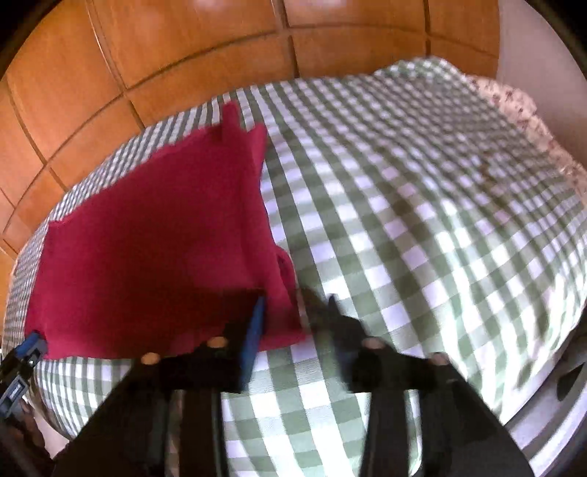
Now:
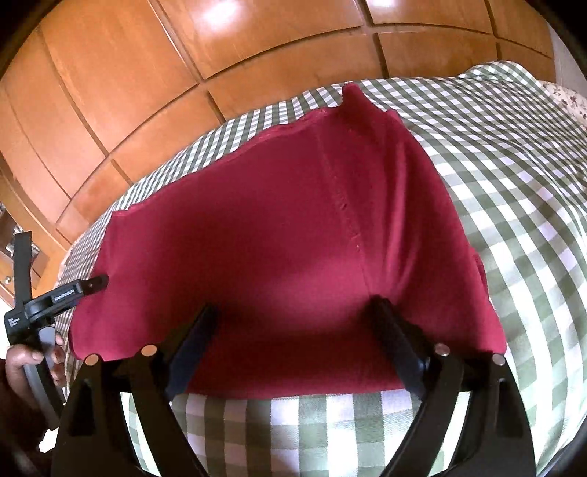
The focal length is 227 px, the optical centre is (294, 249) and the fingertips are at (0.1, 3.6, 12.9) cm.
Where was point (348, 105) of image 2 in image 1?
[221, 124]
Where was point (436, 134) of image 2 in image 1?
[306, 139]
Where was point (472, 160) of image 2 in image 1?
[331, 161]
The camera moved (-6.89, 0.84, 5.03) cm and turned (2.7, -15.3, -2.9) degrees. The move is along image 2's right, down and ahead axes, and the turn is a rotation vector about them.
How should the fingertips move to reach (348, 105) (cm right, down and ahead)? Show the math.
Match in image 1: (221, 124)
Lens distortion: too large to triangulate
Estimated depth ≈ 17.5 cm
Right of the camera ≈ 5.0 cm
Down from the camera ≈ -13.3 cm
From the fingertips = (right, down, depth) - fingertips = (5.0, -13.3, 17.5) - (0.1, 3.6, 12.9) = (4.9, -16.9, 4.6) cm
Would the fingertips close on that exact spot? no
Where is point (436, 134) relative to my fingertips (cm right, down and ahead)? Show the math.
Match in image 1: (306, 139)
Lens distortion: too large to triangulate
Estimated depth ≈ 18.6 cm
Right of the camera ≈ 15.4 cm
Down from the camera ≈ -12.4 cm
From the fingertips = (right, down, depth) - fingertips = (15.4, -12.4, 18.6) - (0.1, 3.6, 12.9) = (15.3, -16.0, 5.7) cm
Would the fingertips close on that exact spot? no
